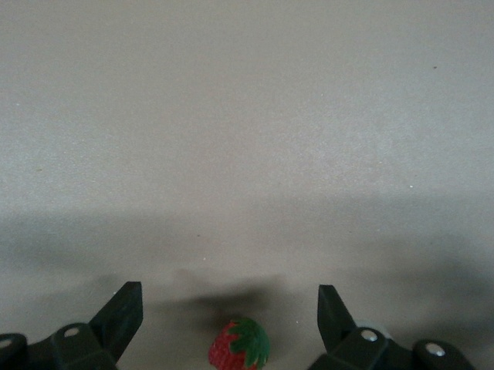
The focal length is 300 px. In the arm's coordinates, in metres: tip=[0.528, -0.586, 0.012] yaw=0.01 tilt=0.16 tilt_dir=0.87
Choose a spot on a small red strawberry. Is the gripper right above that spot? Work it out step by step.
Small red strawberry: pixel (241, 347)
Where the gripper would land: (229, 291)
Error right in the picture ≈ 0.006 m
Error up in the picture ≈ -0.022 m
Picture right, in the arm's axes = (cos(yaw), sin(yaw)) = (cos(0.01), sin(0.01)) = (1.000, 0.010)
Picture up, in the arm's axes = (-sin(yaw), cos(yaw)) = (-0.010, 1.000)
Move = error right × picture right + error up × picture up = 0.006 × (1.000, 0.010) + (-0.022) × (-0.010, 1.000) = (0.006, -0.022) m
Goal = tip + move = (0.528, -0.586) + (0.006, -0.022) = (0.534, -0.608) m
Length of the move = √(0.006² + (-0.022)²) = 0.023 m
Lined up (within 0.02 m)? 0.023 ≥ 0.02, so no
